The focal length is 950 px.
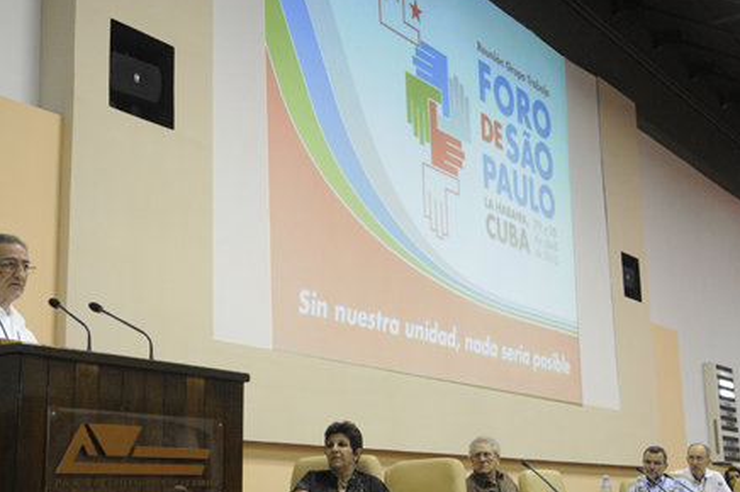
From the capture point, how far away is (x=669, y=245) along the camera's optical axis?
921 cm

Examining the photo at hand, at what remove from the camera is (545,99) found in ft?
22.6

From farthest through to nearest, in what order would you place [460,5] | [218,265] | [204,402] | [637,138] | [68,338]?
[637,138]
[460,5]
[218,265]
[68,338]
[204,402]

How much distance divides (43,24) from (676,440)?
664cm

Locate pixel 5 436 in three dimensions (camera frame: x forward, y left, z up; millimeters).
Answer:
(1695, 666, -349)

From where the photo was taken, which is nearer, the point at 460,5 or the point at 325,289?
the point at 325,289

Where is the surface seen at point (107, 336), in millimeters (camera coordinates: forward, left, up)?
(3467, 973, -337)

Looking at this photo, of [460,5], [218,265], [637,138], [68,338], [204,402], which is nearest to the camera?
[204,402]

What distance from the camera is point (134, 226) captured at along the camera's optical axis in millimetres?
3673

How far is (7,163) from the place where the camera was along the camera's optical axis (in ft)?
10.9

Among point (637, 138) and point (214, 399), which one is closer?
point (214, 399)

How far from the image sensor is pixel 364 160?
195 inches

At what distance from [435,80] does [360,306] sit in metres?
1.62

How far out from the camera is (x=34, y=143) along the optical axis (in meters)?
3.43

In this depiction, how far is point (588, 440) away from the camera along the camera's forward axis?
6.67 metres

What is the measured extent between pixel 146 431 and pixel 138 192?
195 cm

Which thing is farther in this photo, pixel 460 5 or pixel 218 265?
pixel 460 5

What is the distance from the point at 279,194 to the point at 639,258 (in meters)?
4.43

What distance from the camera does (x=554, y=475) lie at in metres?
4.53

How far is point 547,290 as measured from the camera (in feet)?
21.2

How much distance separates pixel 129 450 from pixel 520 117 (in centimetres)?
502

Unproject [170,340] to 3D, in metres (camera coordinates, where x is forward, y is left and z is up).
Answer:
(3.72, 0.79, -0.37)

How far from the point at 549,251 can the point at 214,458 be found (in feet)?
15.7
